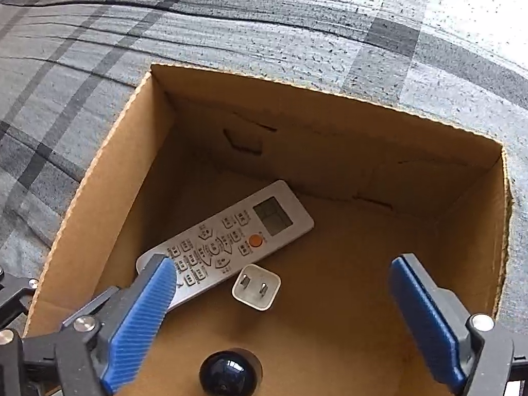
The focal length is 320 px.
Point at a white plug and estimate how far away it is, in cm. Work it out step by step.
Position in the image: (258, 285)
Endpoints: (237, 277), (275, 296)
Size in pixels = sqrt((275 - 237)**2 + (296 - 277)**2) = 42 px
Real size ~ 2.7 cm
Depth = focal length * real size / size in pixels = 320 * 2.7 / 42 = 20.6 cm
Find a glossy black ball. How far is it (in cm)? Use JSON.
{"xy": [232, 373], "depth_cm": 16.3}
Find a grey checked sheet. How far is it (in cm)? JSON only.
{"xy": [407, 6], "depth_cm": 34.4}
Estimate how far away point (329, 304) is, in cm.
21.4
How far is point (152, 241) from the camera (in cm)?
22.7
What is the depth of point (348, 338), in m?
0.202
